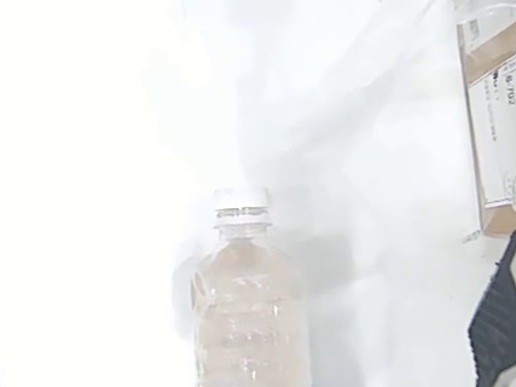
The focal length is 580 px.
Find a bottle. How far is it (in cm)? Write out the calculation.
Position in the image: (245, 289)
Edges: (197, 368), (308, 364)
Apparent span = sqrt((308 - 197)^2 + (368 - 364)^2) = 111 px
Real span ≈ 5.6 cm
Depth = focal length * real span / apparent span = 580 * 5.6 / 111 = 29.3 cm
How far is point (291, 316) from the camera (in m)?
0.29
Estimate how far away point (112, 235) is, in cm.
34.4
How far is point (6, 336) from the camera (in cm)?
33.9
